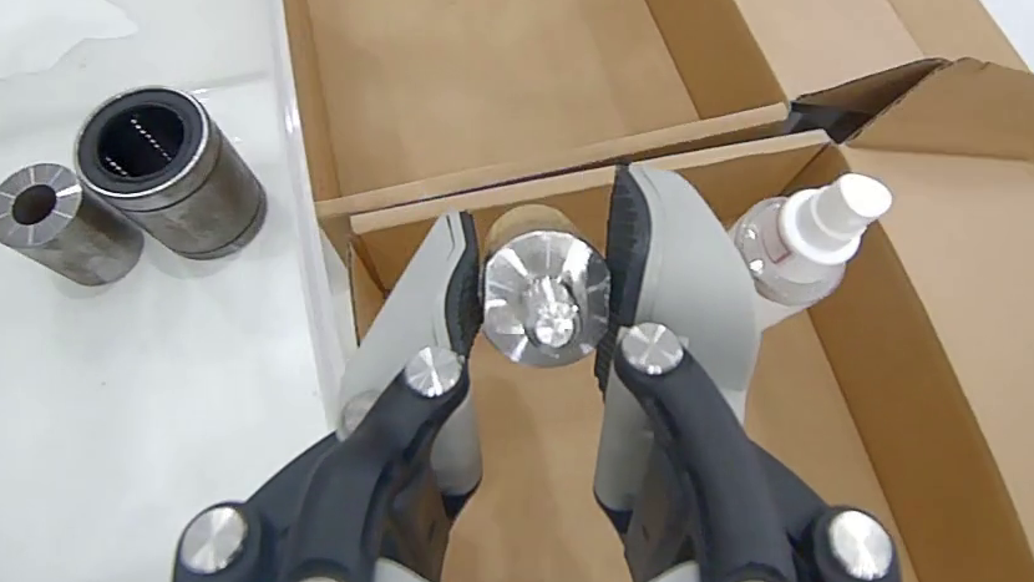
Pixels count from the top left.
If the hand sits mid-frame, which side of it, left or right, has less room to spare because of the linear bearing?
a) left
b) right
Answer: a
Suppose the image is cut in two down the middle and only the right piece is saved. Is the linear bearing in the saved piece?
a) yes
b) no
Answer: b
